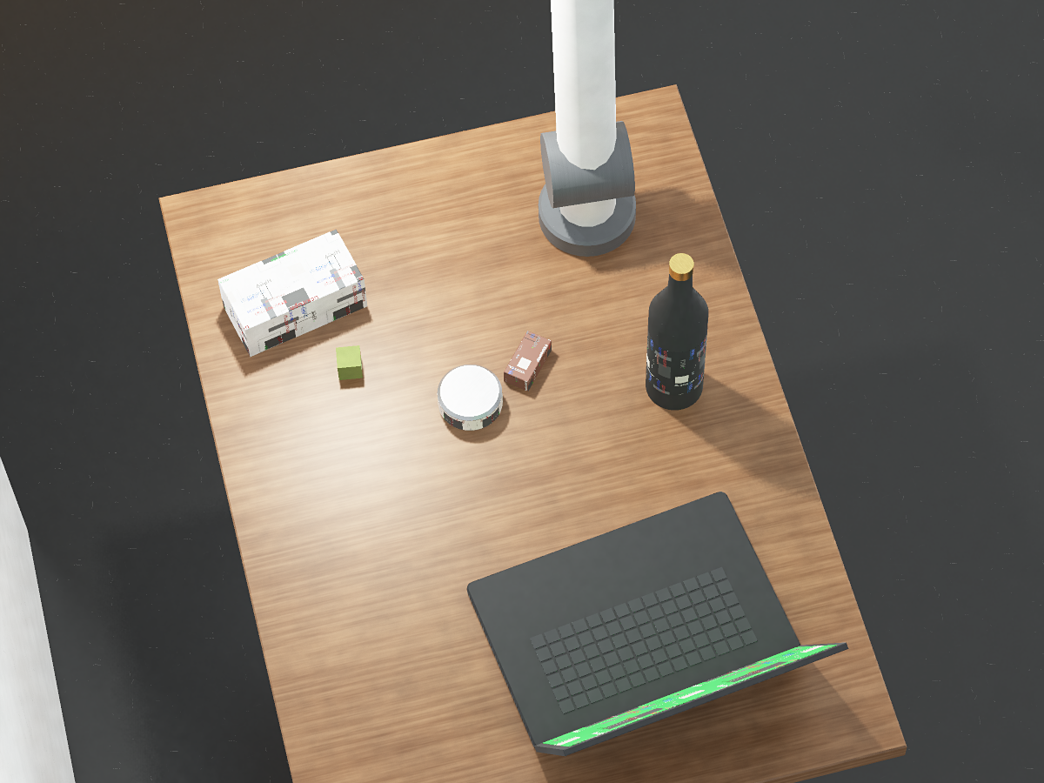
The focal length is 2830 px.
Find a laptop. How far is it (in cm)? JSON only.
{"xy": [637, 625], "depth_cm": 356.3}
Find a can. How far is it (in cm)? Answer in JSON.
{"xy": [470, 397], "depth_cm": 370.4}
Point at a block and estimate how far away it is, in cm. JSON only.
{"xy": [349, 363], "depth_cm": 373.7}
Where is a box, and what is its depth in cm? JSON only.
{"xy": [527, 361], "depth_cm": 374.0}
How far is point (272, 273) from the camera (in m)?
3.762
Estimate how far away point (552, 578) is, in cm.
359.7
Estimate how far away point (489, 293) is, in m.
3.824
